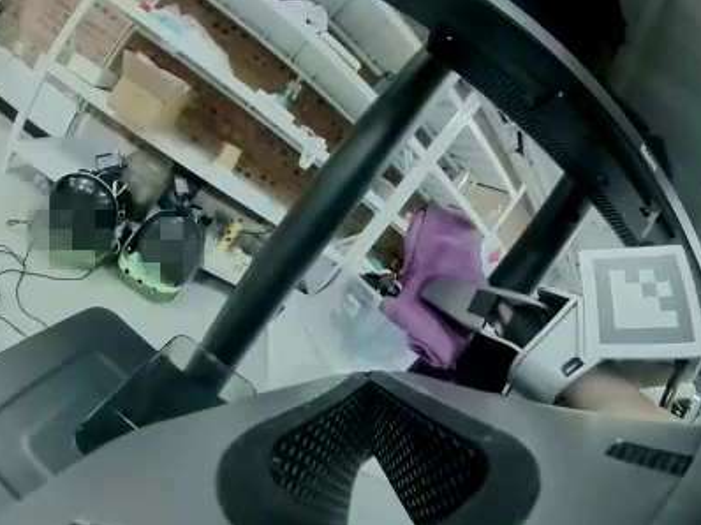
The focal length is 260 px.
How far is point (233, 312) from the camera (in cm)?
24.0
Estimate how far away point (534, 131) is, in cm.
18.4
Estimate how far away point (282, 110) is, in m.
1.204
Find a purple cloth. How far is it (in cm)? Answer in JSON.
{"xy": [441, 240], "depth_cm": 22.7}
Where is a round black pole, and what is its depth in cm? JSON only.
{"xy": [300, 238], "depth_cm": 23.4}
